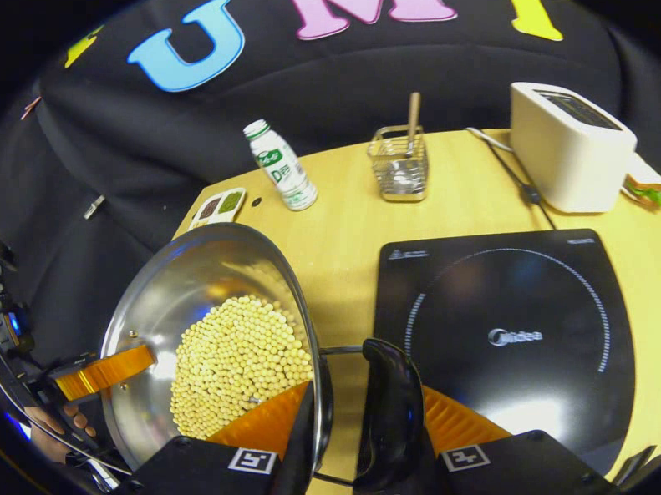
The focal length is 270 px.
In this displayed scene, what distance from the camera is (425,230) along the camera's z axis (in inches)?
14.39

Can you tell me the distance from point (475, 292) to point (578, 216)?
0.25 m

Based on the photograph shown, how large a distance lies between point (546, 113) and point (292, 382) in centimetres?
43.5

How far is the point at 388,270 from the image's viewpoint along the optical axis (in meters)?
0.29

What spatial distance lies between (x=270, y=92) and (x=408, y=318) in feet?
2.46

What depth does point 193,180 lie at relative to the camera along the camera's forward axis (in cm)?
81.3

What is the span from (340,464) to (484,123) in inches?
33.67

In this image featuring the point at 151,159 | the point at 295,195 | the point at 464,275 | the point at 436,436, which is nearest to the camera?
the point at 436,436

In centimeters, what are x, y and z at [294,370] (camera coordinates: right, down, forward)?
(-2.7, 9.8, 17.2)

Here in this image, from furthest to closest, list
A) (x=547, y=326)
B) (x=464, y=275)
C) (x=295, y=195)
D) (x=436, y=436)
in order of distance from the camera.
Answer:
(x=295, y=195), (x=464, y=275), (x=547, y=326), (x=436, y=436)

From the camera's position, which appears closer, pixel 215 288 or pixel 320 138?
pixel 215 288

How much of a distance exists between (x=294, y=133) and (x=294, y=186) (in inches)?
15.31

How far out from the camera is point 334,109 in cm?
65.5

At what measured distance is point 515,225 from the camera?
12.10 inches

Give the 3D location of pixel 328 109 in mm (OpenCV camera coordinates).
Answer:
(-14, -438, 660)

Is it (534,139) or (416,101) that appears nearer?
(534,139)

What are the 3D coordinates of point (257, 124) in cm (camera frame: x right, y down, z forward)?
(-12.1, -22.7, 38.4)

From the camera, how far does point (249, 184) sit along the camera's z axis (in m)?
0.69

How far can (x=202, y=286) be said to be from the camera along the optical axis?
23.8cm

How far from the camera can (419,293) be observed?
0.826 ft

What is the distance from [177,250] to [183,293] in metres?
0.05

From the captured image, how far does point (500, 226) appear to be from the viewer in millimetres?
317
